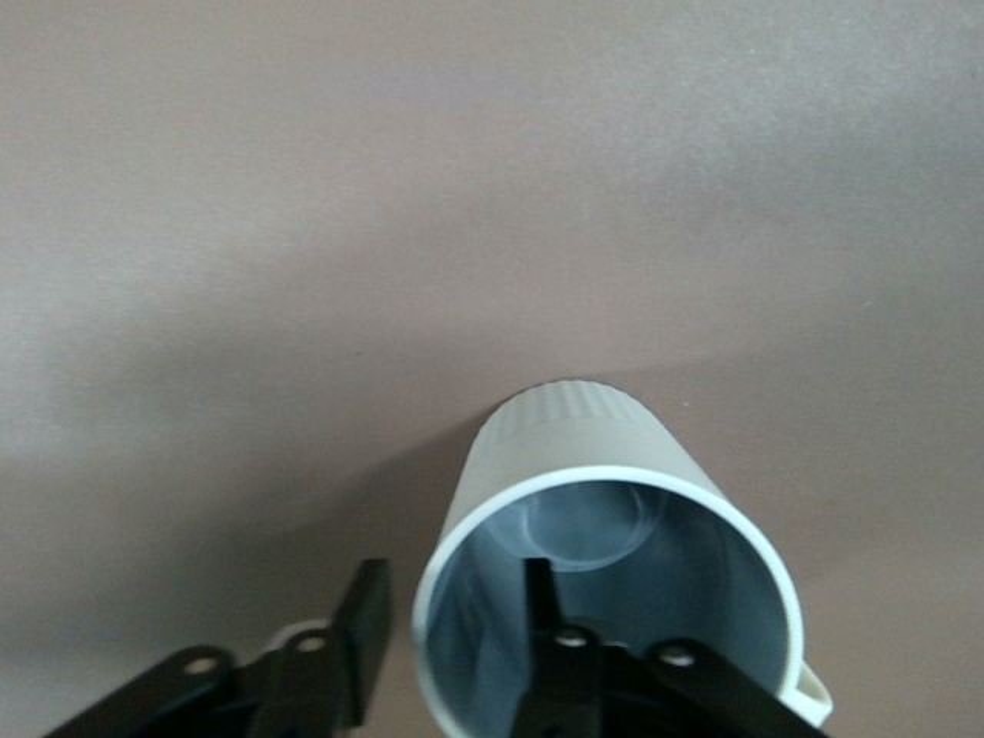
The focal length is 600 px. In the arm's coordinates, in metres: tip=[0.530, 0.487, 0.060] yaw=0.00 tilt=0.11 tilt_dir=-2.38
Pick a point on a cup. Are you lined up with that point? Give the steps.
Cup: at (617, 569)
Where the gripper would land: (456, 587)
Offset right in the image ≈ 0.050 m
Offset up in the image ≈ -0.021 m (measured in the arm's xy plane; from this camera angle, the point appears above the landing spot)
Image right, in the arm's axes = (cos(yaw), sin(yaw)) = (cos(0.00), sin(0.00)) = (1.000, 0.000)
Image up, in the arm's axes = (-sin(yaw), cos(yaw)) = (0.000, 1.000)
Move = offset right · image right + offset up · image up = 0.050 · (1.000, 0.000) + (-0.021) · (0.000, 1.000) = (0.050, -0.021) m
Target = tip + move = (0.530, 0.487) + (0.050, -0.021) = (0.580, 0.466) m
Distance to move = √(0.050² + (-0.021)²) = 0.054 m
Lined up (within 0.02 m)? 0.054 ≥ 0.02, so no
